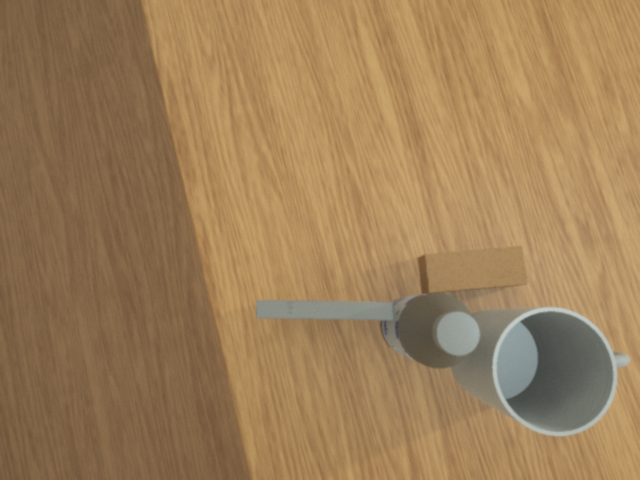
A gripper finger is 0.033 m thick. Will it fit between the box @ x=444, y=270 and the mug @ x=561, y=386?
no
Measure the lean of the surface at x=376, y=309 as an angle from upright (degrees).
approx. 90 deg
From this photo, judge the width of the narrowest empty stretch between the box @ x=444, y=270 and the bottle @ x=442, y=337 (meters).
approx. 0.006 m
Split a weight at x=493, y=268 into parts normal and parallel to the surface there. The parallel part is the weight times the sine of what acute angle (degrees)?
approx. 0 deg
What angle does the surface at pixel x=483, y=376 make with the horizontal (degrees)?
approx. 90 deg
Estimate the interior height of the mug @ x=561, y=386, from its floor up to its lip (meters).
approx. 0.127 m
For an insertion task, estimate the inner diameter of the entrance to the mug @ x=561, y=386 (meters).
approx. 0.092 m
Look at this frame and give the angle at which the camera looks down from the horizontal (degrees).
approx. 82 deg
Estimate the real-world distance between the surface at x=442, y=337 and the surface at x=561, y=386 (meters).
approx. 0.190 m
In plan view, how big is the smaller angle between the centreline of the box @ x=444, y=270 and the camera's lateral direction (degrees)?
approx. 5 deg
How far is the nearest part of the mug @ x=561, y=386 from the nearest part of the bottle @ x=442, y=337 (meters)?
approx. 0.015 m
